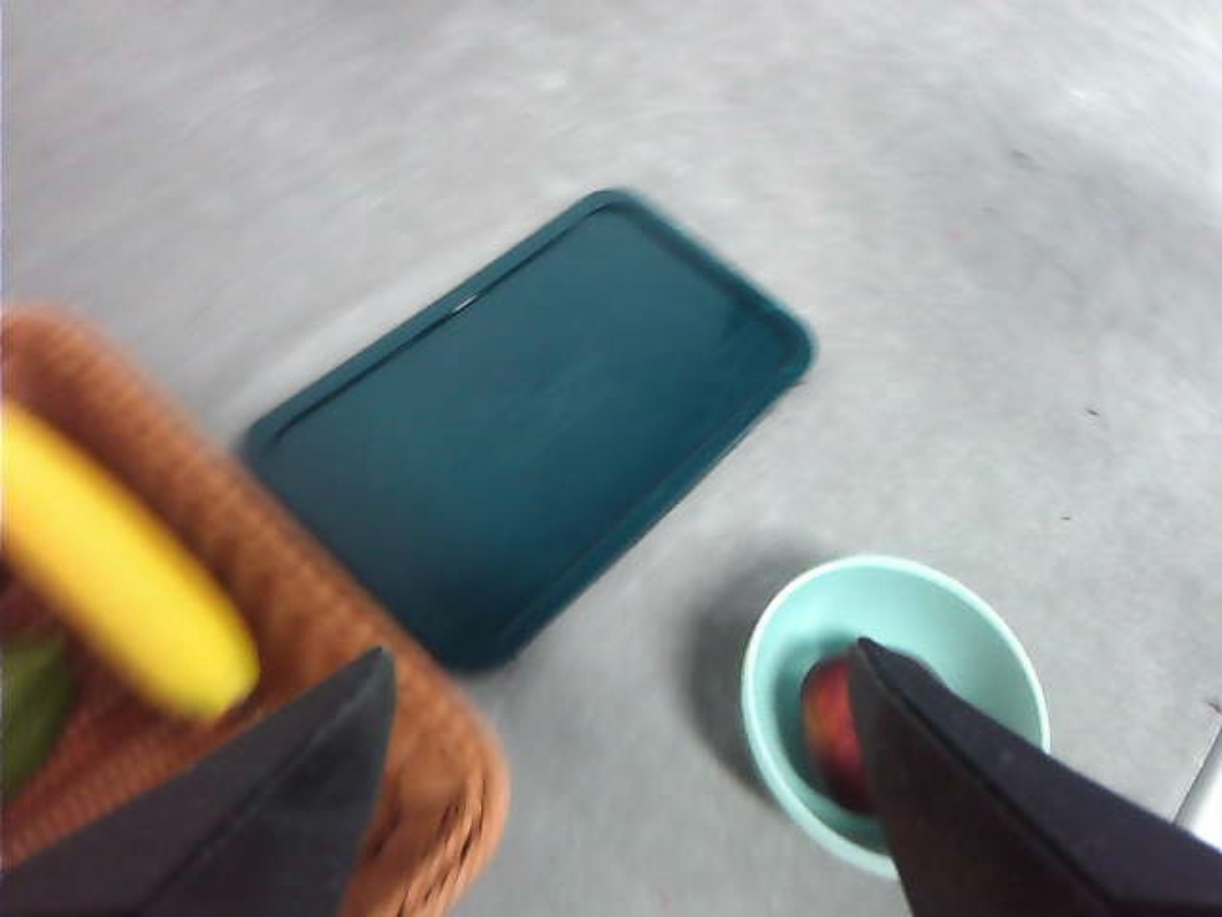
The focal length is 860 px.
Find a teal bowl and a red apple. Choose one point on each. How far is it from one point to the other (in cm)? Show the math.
Teal bowl: at (898, 602), depth: about 37.4 cm
Red apple: at (829, 726), depth: about 33.8 cm
Difference in the image plane: about 5.7 cm
Depth difference = 37.4 - 33.8 = 3.6 cm
Total distance = sqrt(difference in the image plane^2 + depth difference^2) = sqrt(5.7^2 + 3.6^2) = 6.7 cm
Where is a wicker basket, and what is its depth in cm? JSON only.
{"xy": [440, 820], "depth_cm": 29.6}
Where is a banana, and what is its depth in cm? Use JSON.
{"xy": [86, 545], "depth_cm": 32.1}
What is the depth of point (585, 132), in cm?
53.6
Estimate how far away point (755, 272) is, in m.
0.500
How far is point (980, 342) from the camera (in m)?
0.498
